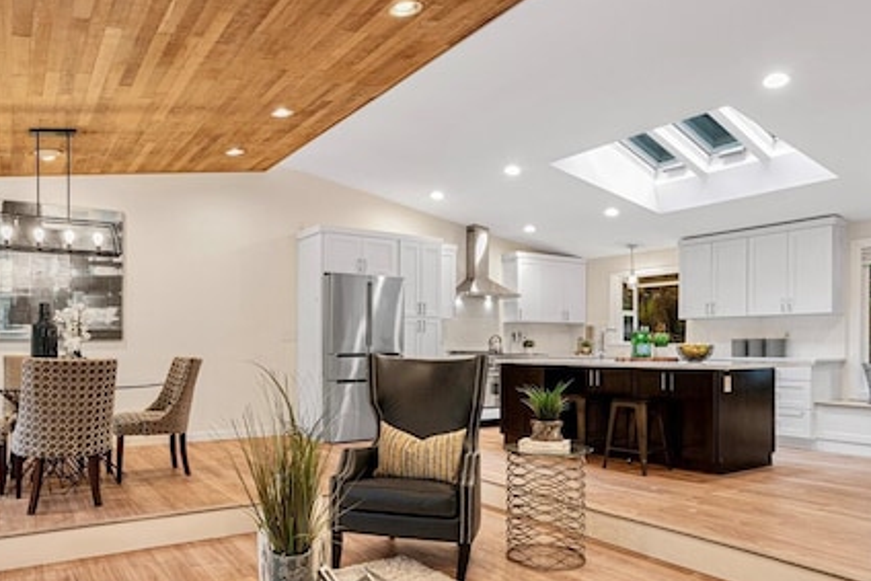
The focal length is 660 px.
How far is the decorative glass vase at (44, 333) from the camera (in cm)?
451.2
